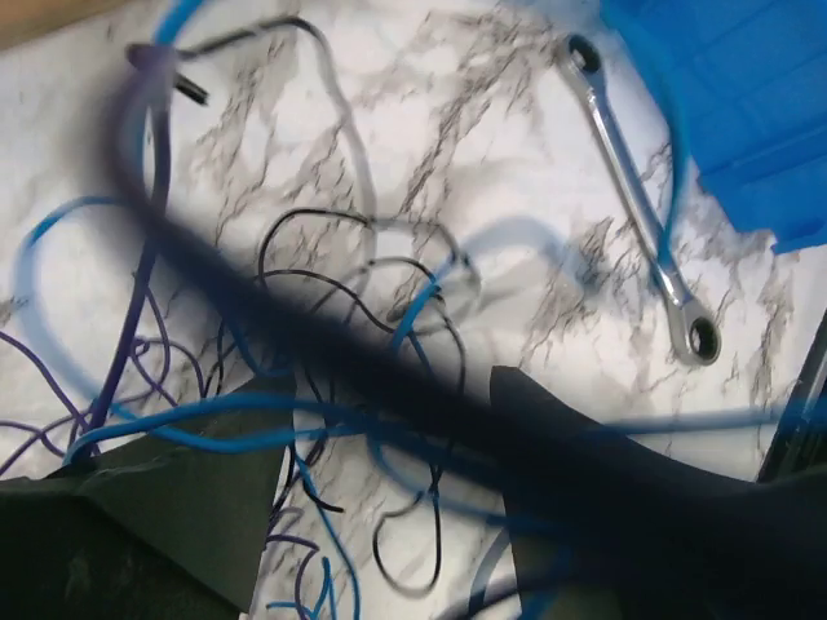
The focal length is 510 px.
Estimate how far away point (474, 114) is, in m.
0.287
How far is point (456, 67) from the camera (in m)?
0.286
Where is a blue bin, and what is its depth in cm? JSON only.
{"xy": [744, 61], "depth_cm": 30.6}
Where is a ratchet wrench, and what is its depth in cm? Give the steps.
Position in the image: (693, 330)
Opposite edges: (573, 35), (706, 364)
Span in pixels = sqrt((706 - 573)^2 + (364 - 35)^2) = 355 px
True span ≈ 23.0 cm
Depth = focal length * true span / span in pixels = 510 * 23.0 / 355 = 33.0 cm
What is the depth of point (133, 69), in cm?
21.1
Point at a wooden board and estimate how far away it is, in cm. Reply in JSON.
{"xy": [44, 20], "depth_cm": 19.3}
